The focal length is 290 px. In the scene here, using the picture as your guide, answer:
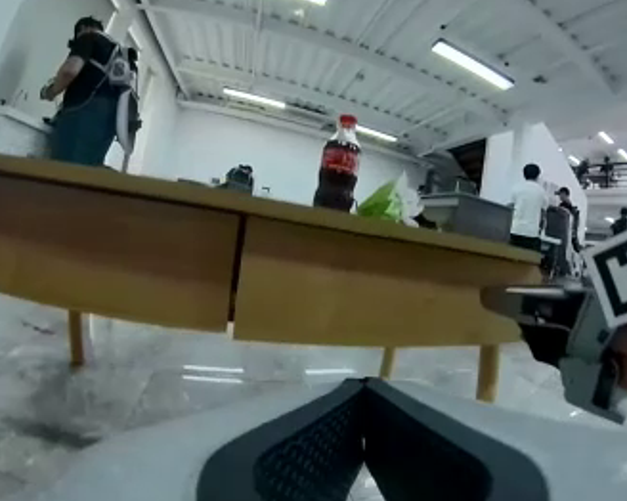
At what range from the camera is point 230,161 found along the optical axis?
5860 mm

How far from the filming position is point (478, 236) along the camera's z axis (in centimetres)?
151.8

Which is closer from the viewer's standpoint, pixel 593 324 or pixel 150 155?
pixel 593 324

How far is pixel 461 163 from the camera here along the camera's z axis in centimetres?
581.9

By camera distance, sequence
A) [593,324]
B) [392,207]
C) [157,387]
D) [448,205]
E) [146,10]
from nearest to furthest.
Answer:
[593,324]
[392,207]
[157,387]
[448,205]
[146,10]

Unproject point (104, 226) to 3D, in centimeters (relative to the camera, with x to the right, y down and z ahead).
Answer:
(-18.7, -2.0, 23.7)

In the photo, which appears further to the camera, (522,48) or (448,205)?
(522,48)

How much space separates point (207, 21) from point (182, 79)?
192.8 cm

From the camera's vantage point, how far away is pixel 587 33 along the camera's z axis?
1.71 m

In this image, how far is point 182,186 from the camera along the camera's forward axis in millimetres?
231

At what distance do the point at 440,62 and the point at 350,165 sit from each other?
4.14m

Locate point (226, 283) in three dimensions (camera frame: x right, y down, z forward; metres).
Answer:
(-0.082, 0.031, 0.273)

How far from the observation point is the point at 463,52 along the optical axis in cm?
251.9

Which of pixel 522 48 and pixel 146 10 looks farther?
pixel 146 10

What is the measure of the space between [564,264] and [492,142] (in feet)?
8.62

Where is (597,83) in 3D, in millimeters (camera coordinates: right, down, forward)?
(3327, -2052, 2140)

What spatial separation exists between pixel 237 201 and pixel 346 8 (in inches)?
146.85

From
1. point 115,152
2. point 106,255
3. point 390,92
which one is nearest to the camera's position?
point 106,255

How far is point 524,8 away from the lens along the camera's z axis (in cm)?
172.5

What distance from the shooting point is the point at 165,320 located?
0.27 meters

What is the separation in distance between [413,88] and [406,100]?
493 millimetres

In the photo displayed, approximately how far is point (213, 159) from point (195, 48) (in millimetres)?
2170

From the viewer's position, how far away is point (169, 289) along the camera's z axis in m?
0.27
